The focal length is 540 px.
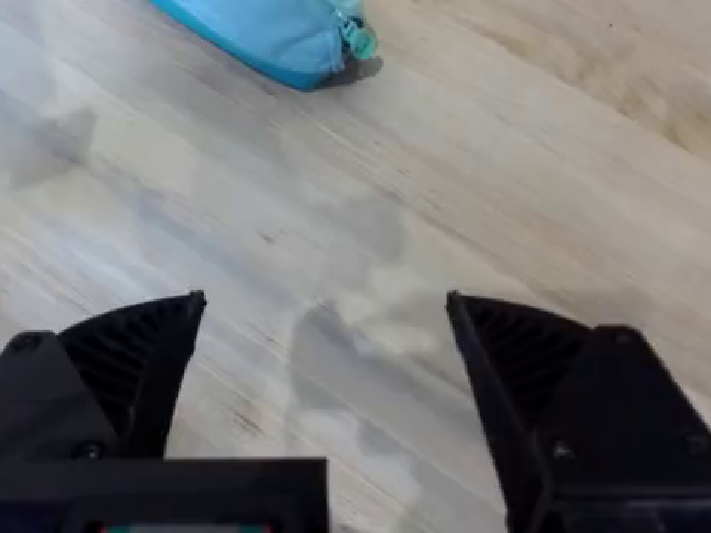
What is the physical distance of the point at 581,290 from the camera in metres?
0.391

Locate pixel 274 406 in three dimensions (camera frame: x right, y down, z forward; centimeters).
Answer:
(-6.1, 10.6, 40.7)

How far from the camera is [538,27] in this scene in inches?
15.62

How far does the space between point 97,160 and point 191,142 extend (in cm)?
8.1

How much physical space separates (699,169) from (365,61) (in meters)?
0.245

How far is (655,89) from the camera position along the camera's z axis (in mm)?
390

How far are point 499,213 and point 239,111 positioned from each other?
0.211m

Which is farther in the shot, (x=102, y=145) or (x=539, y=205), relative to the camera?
(x=102, y=145)

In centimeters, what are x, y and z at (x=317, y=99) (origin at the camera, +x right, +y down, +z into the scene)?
(-2.9, -12.7, 40.9)

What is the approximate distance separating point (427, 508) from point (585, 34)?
358 mm

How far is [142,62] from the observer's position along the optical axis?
0.421m

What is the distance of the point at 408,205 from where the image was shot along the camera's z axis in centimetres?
40.2

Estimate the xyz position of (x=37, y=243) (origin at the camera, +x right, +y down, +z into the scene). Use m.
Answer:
(-0.259, -0.019, 0.426)

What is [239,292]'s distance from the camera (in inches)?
16.19

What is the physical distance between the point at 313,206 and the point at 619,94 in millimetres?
231

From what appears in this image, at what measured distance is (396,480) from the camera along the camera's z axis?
399 mm

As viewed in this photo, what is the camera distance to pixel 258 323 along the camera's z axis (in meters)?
0.410

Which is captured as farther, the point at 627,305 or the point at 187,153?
the point at 187,153

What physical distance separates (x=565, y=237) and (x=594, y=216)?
25 mm

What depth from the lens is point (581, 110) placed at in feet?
1.290
